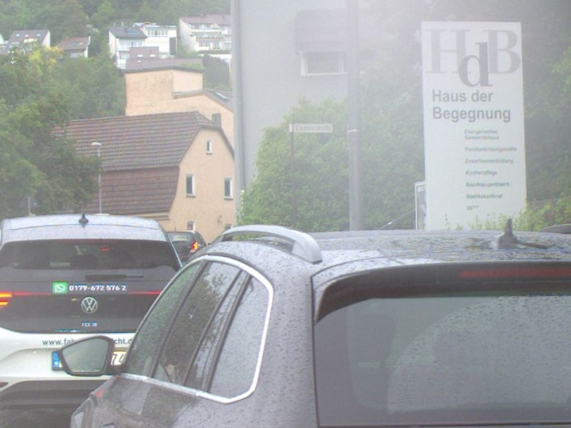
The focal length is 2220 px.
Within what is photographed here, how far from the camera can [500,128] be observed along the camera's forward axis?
28.1 meters

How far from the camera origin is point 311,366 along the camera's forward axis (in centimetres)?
458

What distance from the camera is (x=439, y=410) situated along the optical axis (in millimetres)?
4416

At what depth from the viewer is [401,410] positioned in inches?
177

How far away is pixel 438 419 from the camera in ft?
14.7

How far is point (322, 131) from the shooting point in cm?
3682

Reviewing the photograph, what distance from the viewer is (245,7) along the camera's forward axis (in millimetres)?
45760

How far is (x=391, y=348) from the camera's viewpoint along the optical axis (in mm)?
4589

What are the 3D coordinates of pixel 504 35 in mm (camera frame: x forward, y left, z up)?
(28126, -2760, 2239)

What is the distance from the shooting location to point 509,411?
4.48 metres
